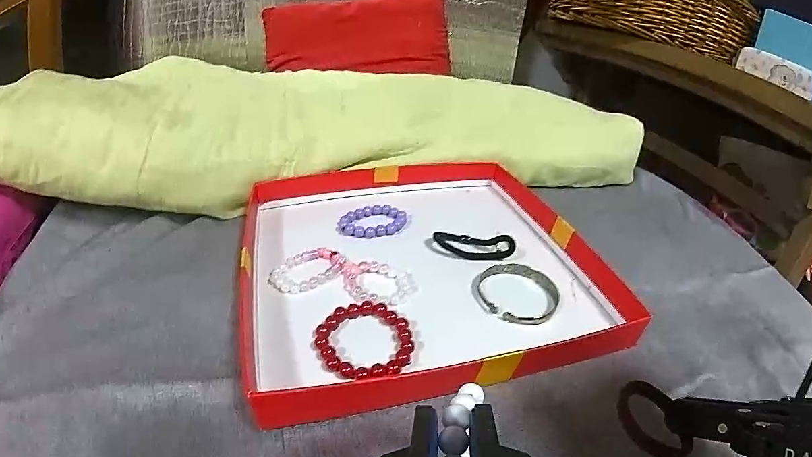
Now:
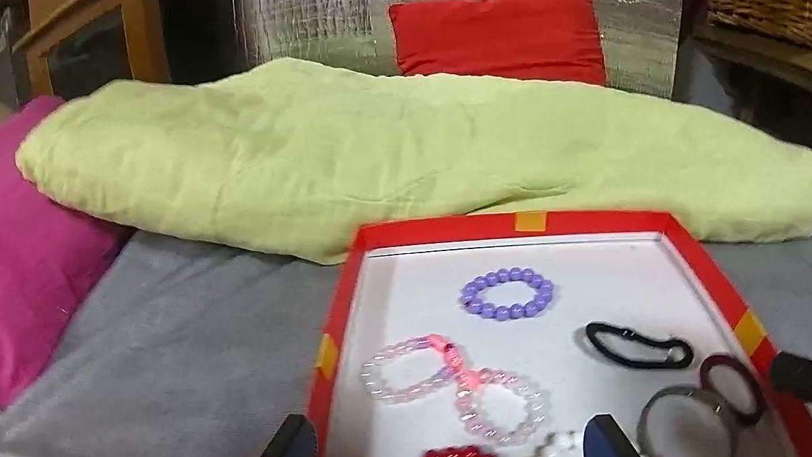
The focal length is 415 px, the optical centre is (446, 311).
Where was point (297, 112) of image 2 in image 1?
[196, 98]
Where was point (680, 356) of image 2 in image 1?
[505, 247]
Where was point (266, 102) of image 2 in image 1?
[168, 90]
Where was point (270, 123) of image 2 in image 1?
[176, 105]
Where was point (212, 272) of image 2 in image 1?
[130, 231]
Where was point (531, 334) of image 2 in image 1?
[393, 244]
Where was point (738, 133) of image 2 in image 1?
[560, 104]
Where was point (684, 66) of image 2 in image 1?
[525, 57]
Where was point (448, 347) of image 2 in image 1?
[333, 254]
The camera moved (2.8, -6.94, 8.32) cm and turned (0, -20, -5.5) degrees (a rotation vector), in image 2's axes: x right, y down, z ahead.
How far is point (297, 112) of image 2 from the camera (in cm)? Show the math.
Match in image 1: (196, 98)
Lens distortion: too large to triangulate
Estimated depth: about 37.0 cm
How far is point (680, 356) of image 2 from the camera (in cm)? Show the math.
Match in image 1: (505, 247)
Lens distortion: too large to triangulate
Estimated depth: about 22.2 cm
